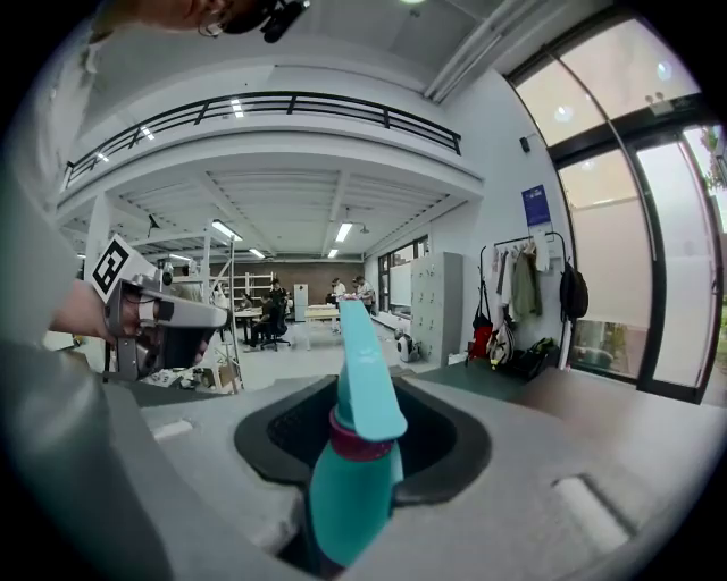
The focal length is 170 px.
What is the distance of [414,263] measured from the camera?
3060mm

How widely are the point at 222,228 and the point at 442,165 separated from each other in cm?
399.2

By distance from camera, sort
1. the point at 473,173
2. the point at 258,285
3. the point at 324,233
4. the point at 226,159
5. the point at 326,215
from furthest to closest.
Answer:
the point at 258,285, the point at 324,233, the point at 326,215, the point at 473,173, the point at 226,159

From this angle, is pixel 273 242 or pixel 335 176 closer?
pixel 335 176

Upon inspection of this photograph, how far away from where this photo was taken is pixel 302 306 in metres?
5.637

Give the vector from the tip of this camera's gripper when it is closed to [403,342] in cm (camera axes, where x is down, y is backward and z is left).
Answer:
(78.0, -267.2, -64.7)

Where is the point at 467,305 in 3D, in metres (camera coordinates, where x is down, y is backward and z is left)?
(0.208, -2.439, -1.579)

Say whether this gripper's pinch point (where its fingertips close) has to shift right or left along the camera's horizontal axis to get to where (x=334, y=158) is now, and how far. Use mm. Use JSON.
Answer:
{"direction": "left", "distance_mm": 299}

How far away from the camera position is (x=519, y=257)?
51.01 inches

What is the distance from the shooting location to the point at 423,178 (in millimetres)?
1766

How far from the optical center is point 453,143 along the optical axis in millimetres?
2104

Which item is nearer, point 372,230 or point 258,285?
point 372,230

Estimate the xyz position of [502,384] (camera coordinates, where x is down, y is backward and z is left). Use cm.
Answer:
(89.4, -129.4, -133.4)

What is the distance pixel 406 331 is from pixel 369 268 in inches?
107.75

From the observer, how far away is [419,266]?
2909mm

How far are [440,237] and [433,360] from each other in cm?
217.6

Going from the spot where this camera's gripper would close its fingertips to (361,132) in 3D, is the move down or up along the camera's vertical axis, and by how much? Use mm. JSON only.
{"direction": "up", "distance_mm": 1687}

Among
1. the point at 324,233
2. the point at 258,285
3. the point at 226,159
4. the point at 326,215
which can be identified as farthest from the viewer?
the point at 258,285

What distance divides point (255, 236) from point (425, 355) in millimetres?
4653

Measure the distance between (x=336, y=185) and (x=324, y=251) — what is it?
3.182m

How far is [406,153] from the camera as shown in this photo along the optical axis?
161.2 centimetres

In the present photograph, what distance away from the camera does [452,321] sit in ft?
8.134

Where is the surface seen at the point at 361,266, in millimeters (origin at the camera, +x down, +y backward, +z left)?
(-951, -6155, 135)

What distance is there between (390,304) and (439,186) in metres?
4.043

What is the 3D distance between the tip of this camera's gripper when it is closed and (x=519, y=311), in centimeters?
187.8

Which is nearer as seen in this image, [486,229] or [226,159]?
[226,159]

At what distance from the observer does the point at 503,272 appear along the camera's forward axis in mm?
1463
